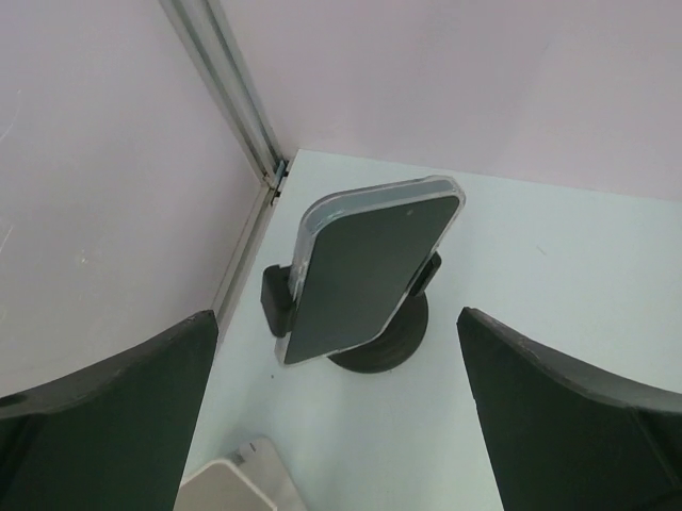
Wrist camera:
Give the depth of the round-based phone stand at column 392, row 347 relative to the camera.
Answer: about 37.0 cm
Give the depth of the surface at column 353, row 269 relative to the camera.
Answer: about 18.8 cm
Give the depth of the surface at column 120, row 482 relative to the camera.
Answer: about 8.4 cm
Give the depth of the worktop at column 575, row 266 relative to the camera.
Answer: about 38.9 cm
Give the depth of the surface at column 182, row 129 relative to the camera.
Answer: about 37.3 cm
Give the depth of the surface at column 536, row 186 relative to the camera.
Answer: about 43.2 cm
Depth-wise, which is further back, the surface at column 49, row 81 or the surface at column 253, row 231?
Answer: the surface at column 253, row 231
